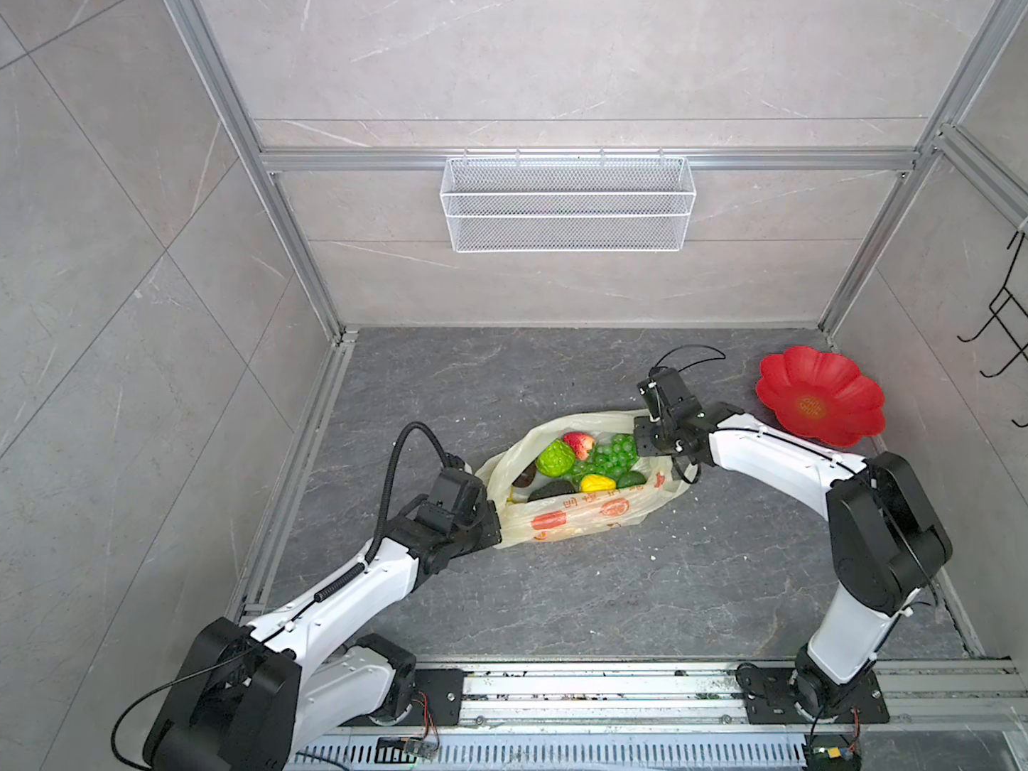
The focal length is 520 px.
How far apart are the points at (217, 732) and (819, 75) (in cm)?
113.0
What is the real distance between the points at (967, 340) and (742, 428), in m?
0.510
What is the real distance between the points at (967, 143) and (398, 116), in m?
0.944
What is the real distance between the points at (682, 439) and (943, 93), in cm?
75.8
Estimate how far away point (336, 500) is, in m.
0.963
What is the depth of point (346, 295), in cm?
120.1
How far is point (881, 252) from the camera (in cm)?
108.5
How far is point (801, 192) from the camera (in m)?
1.008
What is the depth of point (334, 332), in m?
1.248
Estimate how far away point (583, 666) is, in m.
0.795
